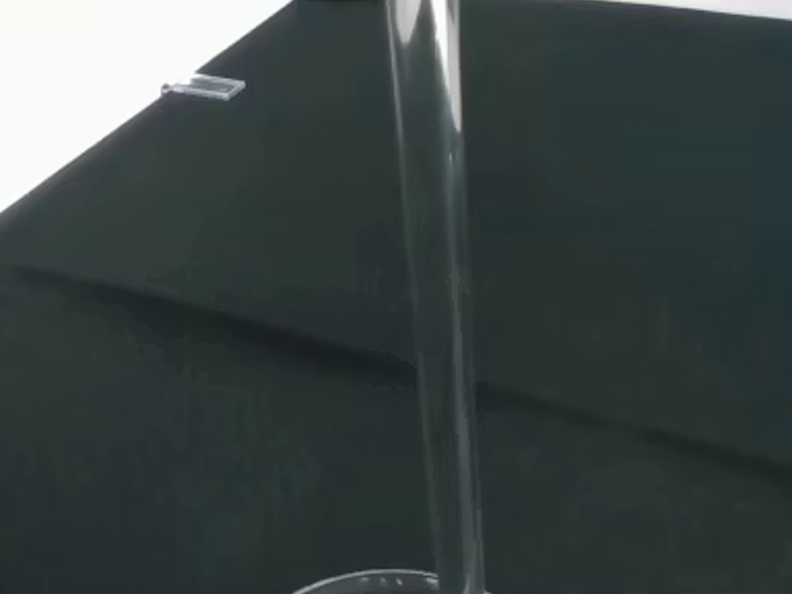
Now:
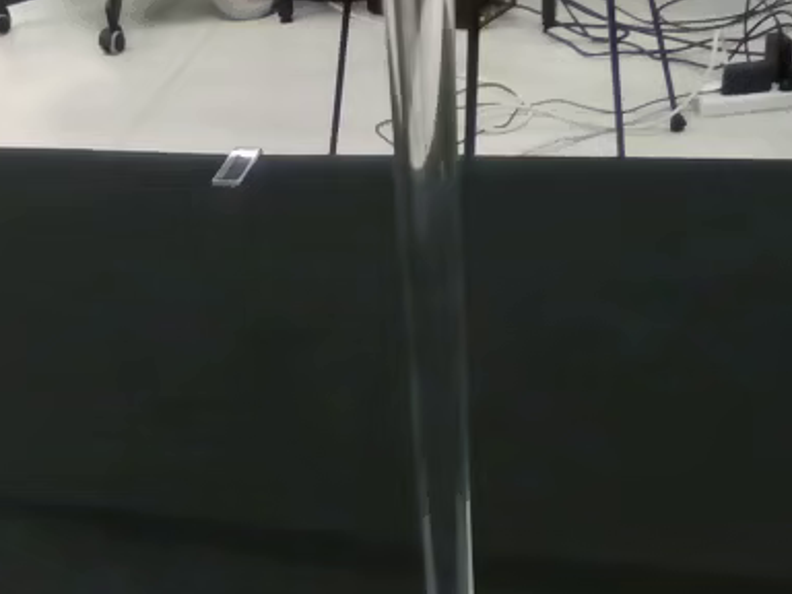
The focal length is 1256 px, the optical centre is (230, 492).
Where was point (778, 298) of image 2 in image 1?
out of view
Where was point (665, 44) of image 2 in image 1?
out of view
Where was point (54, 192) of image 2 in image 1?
[652, 57]
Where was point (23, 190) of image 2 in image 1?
[612, 52]
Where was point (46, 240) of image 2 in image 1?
[647, 113]
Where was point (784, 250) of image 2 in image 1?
out of view
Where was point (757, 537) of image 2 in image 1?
out of view
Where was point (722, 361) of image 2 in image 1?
out of view
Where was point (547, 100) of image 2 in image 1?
out of view
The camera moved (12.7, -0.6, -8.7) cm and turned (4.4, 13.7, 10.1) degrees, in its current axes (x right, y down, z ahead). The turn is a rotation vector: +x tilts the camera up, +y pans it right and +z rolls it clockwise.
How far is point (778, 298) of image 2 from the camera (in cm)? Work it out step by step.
In image 1: out of view, so can't triangulate
Estimated depth ≈ 60.2 cm
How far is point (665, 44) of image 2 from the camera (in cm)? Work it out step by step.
In image 1: out of view, so can't triangulate
Estimated depth ≈ 283.1 cm
